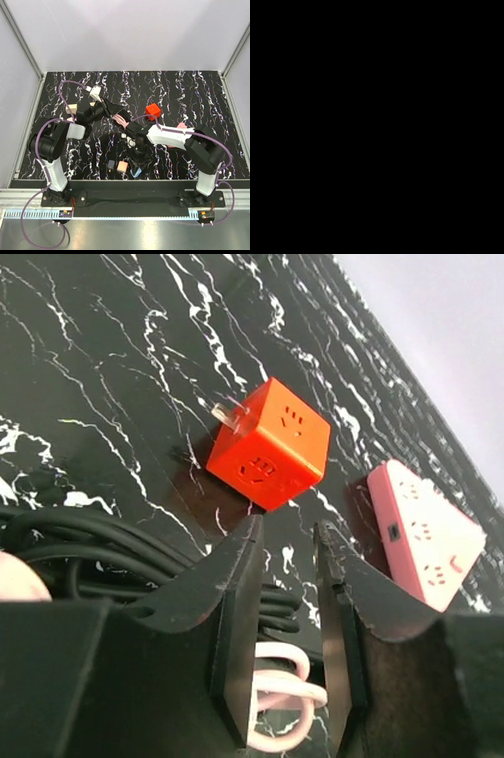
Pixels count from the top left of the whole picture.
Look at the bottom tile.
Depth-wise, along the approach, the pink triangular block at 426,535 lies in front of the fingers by 15.6 cm.
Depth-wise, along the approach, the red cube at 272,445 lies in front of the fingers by 12.5 cm.
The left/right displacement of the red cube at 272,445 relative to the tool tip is 1.4 cm left.
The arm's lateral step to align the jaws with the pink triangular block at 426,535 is 12.2 cm right.
